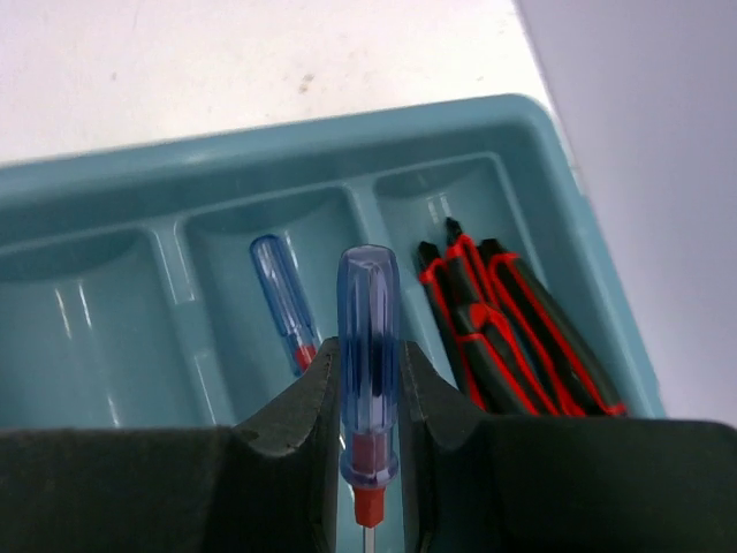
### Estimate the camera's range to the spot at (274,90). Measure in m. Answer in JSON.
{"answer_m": 0.341}

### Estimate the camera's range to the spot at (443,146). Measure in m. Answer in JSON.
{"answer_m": 0.296}

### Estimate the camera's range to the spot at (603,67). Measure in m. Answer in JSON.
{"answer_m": 0.383}

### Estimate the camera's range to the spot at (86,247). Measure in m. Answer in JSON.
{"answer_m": 0.243}

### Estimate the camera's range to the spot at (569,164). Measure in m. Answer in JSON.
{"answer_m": 0.303}

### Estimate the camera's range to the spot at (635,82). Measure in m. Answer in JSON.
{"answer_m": 0.363}

